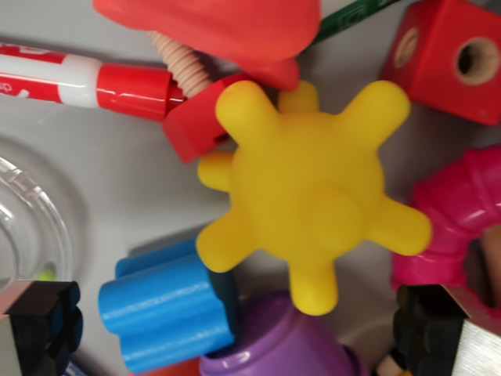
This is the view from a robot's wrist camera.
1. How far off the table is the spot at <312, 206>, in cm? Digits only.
5.8
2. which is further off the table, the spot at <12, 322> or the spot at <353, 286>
spot at <12, 322>
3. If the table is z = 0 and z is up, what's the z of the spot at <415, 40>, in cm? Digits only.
2.1
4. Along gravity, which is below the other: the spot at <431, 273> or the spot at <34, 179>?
spot at <34, 179>
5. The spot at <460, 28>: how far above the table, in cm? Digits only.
3.0
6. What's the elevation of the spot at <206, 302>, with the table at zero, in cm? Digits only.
3.3
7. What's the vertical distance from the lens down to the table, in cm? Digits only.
15.4
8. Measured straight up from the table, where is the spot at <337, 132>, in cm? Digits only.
4.2
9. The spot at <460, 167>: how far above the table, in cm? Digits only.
2.5
